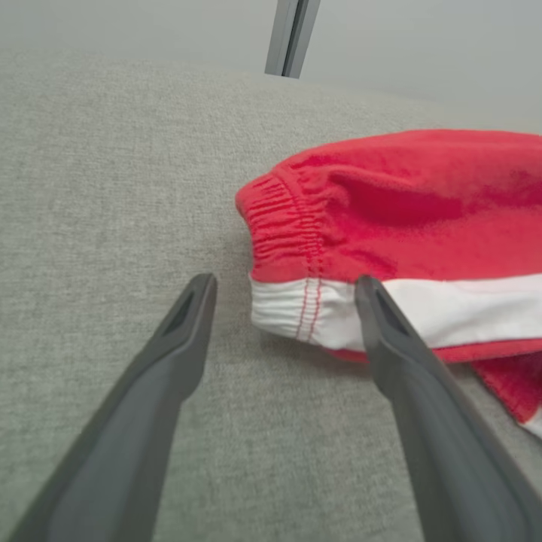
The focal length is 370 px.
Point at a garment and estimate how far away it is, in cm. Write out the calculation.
Pixel: (520, 232)
Edge pixels: (483, 130), (497, 396)
Size in pixels = sqrt((497 - 483)^2 + (396 - 130)^2) = 266 px
Actual size ≈ 10.3 cm
Depth = focal length * actual size / size in pixels = 370 * 10.3 / 266 = 14.3 cm
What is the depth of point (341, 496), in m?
0.106
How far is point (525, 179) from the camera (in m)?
0.142
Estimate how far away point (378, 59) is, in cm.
63.3
